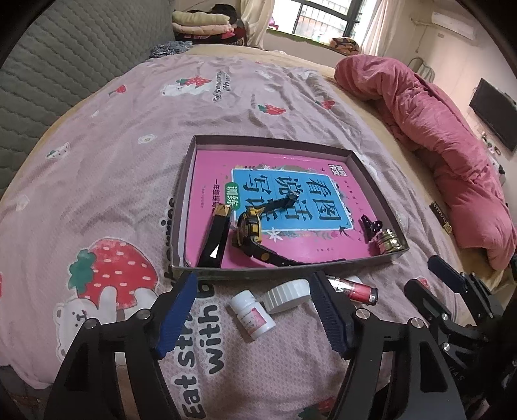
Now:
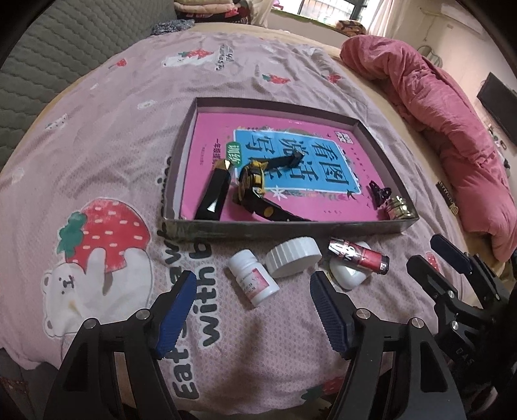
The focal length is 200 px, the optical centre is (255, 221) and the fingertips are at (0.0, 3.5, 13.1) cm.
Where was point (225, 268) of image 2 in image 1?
[227, 306]
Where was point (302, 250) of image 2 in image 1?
[296, 292]
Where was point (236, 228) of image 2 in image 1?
[236, 274]
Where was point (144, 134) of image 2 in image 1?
[146, 173]
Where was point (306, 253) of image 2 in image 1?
[299, 294]
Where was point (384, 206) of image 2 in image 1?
[375, 239]
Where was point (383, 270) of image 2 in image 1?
[372, 302]
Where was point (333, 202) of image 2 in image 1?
[326, 240]
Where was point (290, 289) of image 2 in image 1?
[286, 323]
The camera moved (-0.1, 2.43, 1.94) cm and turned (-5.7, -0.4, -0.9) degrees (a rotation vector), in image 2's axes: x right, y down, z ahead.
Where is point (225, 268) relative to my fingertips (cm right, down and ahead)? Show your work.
In image 1: (227, 306)
Lens distortion: too large to triangulate
Estimated depth: about 17.8 cm
Right of the camera = (x - centre x) * depth / focal length = (225 - 255) * 17.8 / 200 = -2.7 cm
Down from the camera = (y - centre y) * depth / focal length = (268 - 221) * 17.8 / 200 = 4.2 cm
From the fingertips = (right, down, depth) - fingertips = (-2.7, 4.2, 17.8) - (0.0, 3.5, 13.1) = (-2.7, 0.7, 4.7) cm
Between the fingers? no
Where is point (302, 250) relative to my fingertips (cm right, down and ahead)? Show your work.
In image 1: (296, 292)
Lens distortion: too large to triangulate
Estimated depth: about 15.7 cm
Right of the camera = (x - centre x) * depth / focal length = (302 - 255) * 15.7 / 200 = 3.7 cm
Down from the camera = (y - centre y) * depth / focal length = (250 - 221) * 15.7 / 200 = 2.3 cm
From the fingertips = (right, down, depth) - fingertips = (3.7, 2.3, 15.7) - (0.0, 3.5, 13.1) = (3.7, -1.2, 2.6) cm
Between the fingers? no
